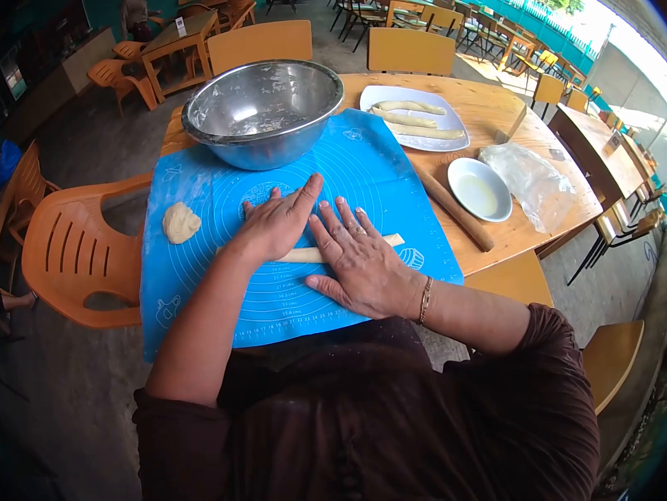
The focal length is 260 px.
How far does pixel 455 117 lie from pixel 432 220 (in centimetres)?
29.9

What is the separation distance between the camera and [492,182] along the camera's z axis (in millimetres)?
389

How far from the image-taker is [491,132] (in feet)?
1.646

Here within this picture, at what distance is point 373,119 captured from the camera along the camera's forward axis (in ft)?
1.392

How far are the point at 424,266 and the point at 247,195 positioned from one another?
29.2 centimetres

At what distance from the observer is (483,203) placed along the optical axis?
371mm

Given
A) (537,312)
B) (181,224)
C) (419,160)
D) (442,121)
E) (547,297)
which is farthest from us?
(547,297)

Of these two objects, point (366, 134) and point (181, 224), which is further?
point (366, 134)

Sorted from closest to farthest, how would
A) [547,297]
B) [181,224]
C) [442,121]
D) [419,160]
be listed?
[181,224] < [419,160] < [442,121] < [547,297]

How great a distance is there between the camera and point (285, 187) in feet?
1.298

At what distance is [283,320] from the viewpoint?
0.310 meters

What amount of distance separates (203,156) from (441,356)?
1076mm

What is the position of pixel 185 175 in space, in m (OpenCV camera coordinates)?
(-0.269, -0.136, 0.398)

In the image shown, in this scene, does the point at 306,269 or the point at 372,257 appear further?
the point at 306,269

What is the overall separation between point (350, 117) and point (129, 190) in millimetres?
1261

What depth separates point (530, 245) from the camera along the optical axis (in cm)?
38.6

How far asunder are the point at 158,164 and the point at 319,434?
1.766ft

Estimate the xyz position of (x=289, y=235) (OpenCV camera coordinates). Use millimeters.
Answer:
(-46, -16, 267)

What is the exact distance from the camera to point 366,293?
0.288 m

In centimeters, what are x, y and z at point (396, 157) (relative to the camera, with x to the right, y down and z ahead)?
(10.9, -16.0, 41.3)

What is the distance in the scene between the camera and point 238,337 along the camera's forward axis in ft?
0.983

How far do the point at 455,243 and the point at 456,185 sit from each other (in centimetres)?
9.6

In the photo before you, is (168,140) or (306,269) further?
(168,140)
